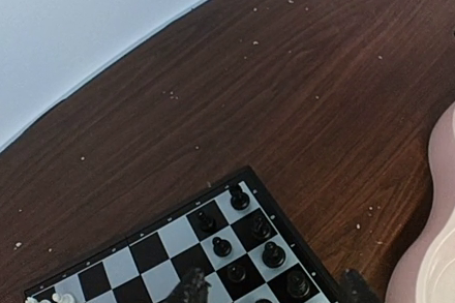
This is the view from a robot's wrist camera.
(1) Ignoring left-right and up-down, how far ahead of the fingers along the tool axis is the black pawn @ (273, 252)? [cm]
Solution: Approximately 12.7 cm.
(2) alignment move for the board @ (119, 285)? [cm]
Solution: Move the gripper 13.9 cm left and 17.1 cm down.
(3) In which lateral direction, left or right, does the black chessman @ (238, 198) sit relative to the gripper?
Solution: left
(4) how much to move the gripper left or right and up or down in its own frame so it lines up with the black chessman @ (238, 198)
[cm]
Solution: The sideways and vertical offset from the gripper's axis to the black chessman @ (238, 198) is 3.1 cm left and 11.2 cm down.
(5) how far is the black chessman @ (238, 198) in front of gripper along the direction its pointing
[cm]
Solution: That'd be 17.6 cm.
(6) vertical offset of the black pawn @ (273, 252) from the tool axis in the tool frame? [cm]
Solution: The gripper's vertical error to the black pawn @ (273, 252), expressed in its own frame, is 13.0 cm down.
